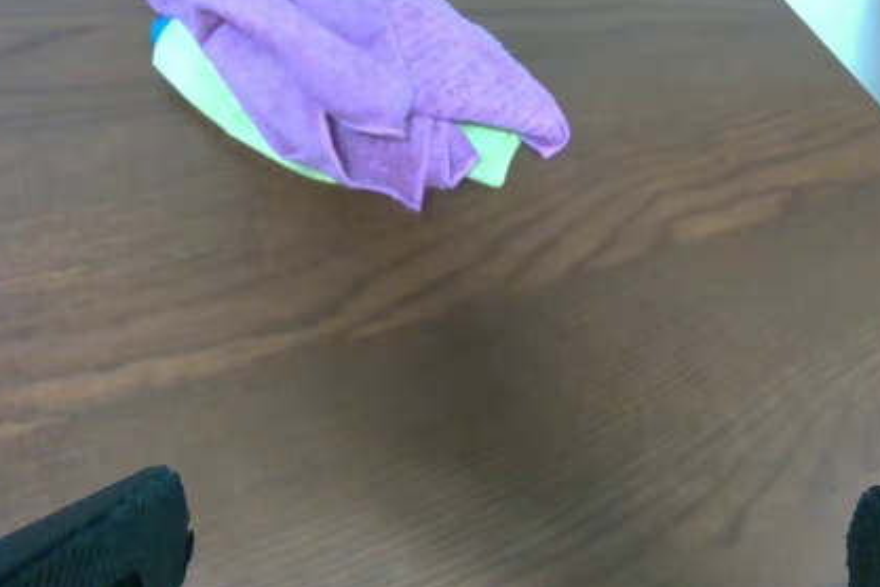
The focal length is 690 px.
- left/right + up/down from the tool axis to the purple textured cloth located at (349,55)
Tell me briefly.
- 9.2 cm left and 3.0 cm up.
- In gripper-forward terms, how far away is the purple textured cloth from the tips? Tell me briefly.
- 31.4 cm.
